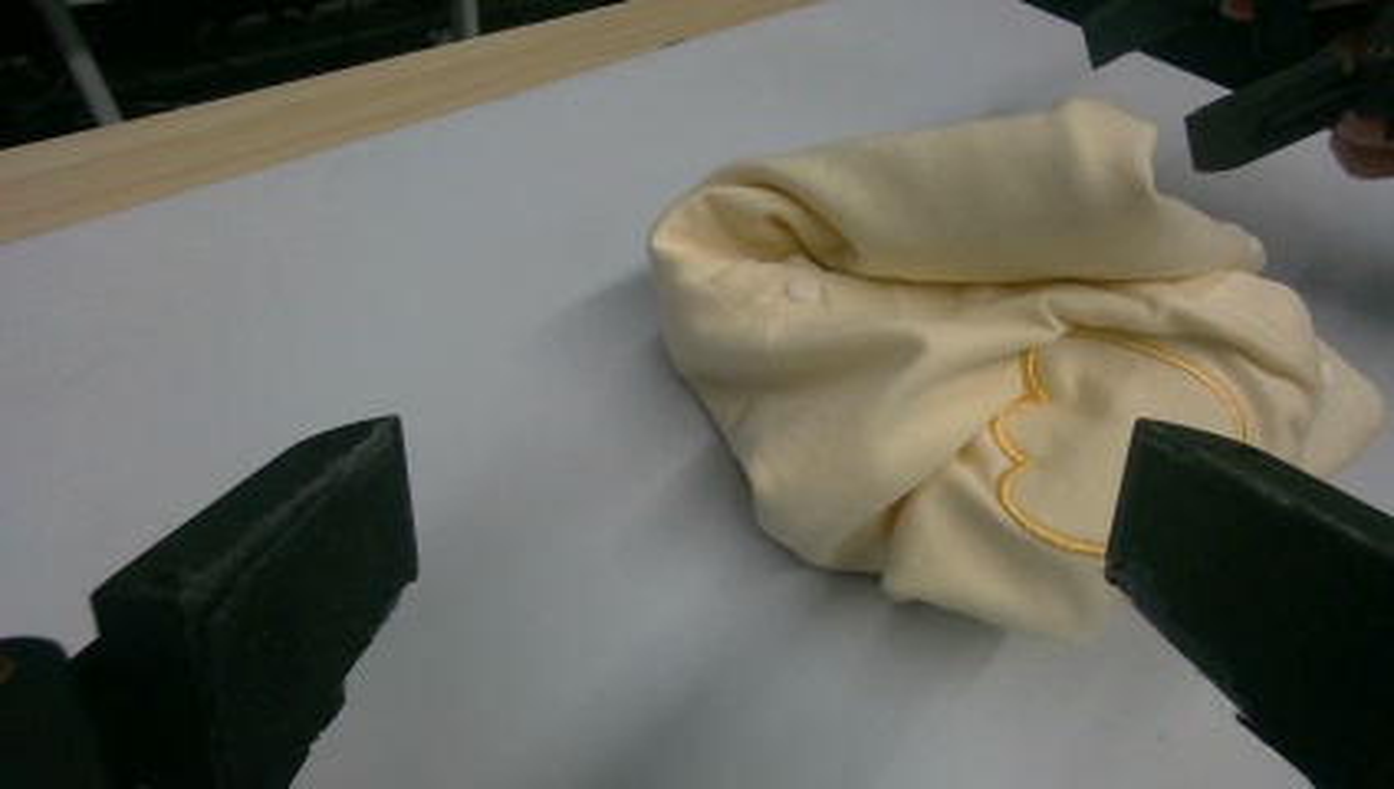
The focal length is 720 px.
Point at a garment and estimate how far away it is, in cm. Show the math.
Location: (987, 379)
Endpoints: (753, 498), (1195, 211)
Apparent size = √((1195 − 753)² + (498 − 211)²) = 527 px
Real size ≈ 11.6 cm
Depth = focal length × real size ÷ apparent size = 720 × 11.6 ÷ 527 = 15.8 cm
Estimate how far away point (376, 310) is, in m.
0.229
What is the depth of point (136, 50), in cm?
141.2
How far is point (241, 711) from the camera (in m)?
0.057
